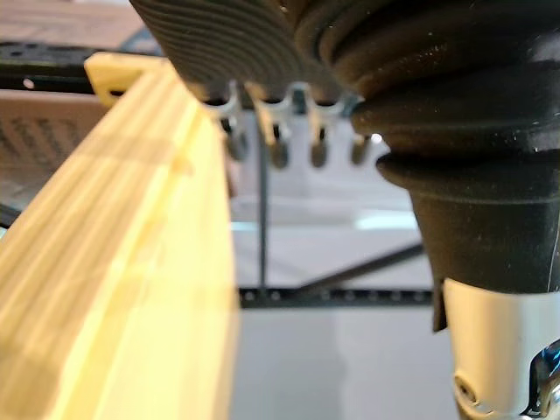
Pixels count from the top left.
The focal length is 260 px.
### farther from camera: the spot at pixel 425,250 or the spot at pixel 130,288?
The spot at pixel 130,288.

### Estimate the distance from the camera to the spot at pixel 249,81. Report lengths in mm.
93 mm.

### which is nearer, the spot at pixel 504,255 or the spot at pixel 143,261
The spot at pixel 504,255.

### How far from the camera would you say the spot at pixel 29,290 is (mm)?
93 mm.

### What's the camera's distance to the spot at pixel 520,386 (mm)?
64 mm.

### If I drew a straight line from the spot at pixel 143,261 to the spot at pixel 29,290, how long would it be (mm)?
37 mm.

